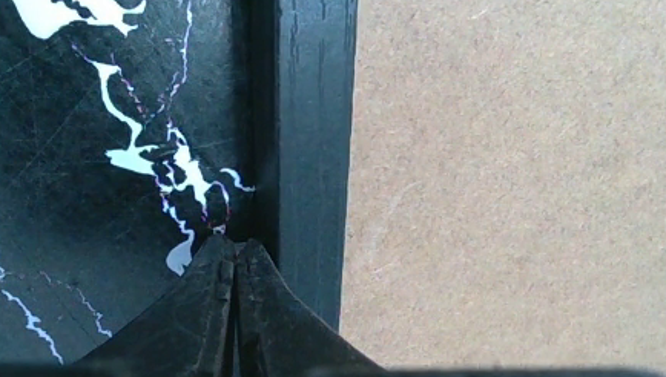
Question: As seen in the photo, which lies farther from the camera: point column 264, row 368 or the board near column 617, row 100? Use a full sentence.
Answer: Of point column 264, row 368 and the board near column 617, row 100, the one farther from the camera is the board near column 617, row 100.

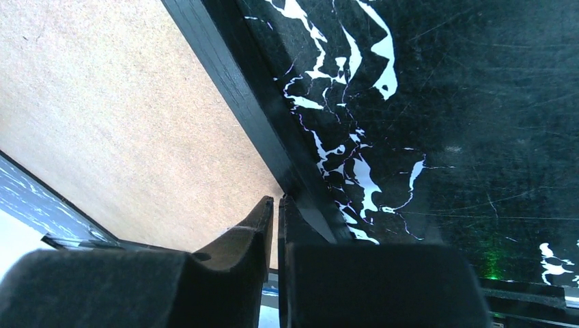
Question: As seen in the photo, which lies farther from the camera: the board near column 103, row 116 or point column 44, row 264? Use a full sentence.
Answer: Of the board near column 103, row 116 and point column 44, row 264, the one farther from the camera is the board near column 103, row 116.

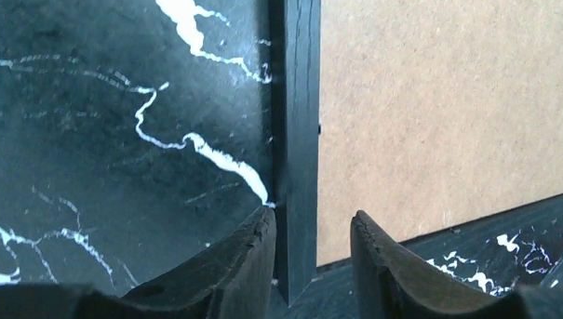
Question: As seen in the photo, which lies farther from the camera: the board near column 488, row 78 or point column 140, row 86? Use a full sentence.
Answer: Of the board near column 488, row 78 and point column 140, row 86, the one farther from the camera is the board near column 488, row 78.

